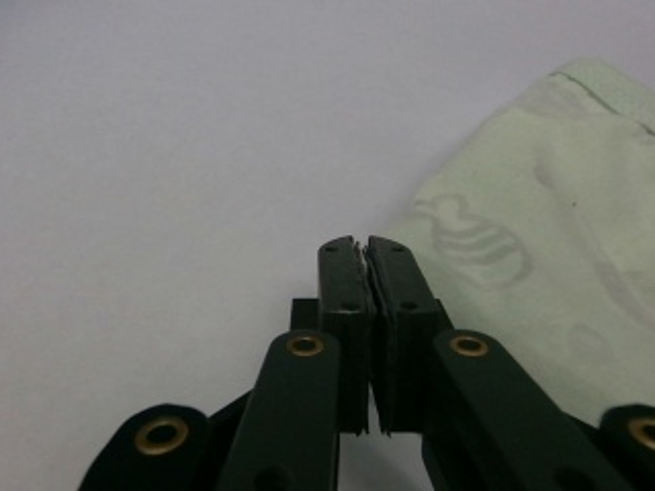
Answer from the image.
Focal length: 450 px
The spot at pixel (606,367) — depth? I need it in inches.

Around 3.5 in.

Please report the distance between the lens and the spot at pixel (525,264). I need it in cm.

Its depth is about 10.5 cm.

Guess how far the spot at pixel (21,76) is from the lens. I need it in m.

Depth: 0.189 m.

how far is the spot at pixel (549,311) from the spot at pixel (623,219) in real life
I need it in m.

They're about 0.038 m apart.

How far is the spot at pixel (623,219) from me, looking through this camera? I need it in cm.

11.3 cm.

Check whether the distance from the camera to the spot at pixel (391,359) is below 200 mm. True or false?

True

